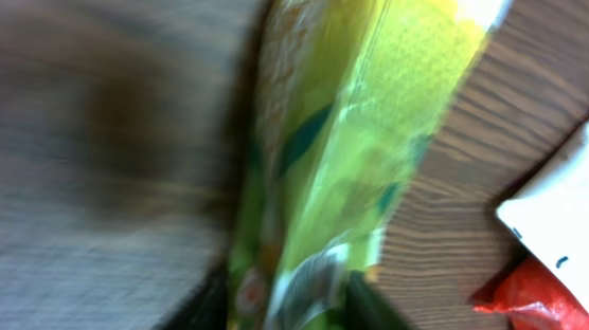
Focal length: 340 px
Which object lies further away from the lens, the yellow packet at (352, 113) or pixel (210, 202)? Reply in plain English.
Between the yellow packet at (352, 113) and pixel (210, 202), the object deeper in the scene is pixel (210, 202).

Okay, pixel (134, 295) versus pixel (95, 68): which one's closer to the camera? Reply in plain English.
Of pixel (134, 295) and pixel (95, 68), the one in front from the camera's view is pixel (95, 68).

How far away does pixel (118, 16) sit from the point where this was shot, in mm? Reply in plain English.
Pixel (118, 16) sits 95 mm from the camera.

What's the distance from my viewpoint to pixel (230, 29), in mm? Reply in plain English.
The camera sees pixel (230, 29) at a depth of 108 mm.

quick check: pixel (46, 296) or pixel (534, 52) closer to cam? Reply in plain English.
Between pixel (46, 296) and pixel (534, 52), the one that comes first in depth is pixel (46, 296).

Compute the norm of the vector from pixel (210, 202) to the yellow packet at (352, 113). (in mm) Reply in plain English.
The estimated distance from the yellow packet at (352, 113) to pixel (210, 202) is 65 mm.

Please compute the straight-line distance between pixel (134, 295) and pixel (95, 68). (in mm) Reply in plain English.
distance from pixel (134, 295) to pixel (95, 68) is roughly 75 mm

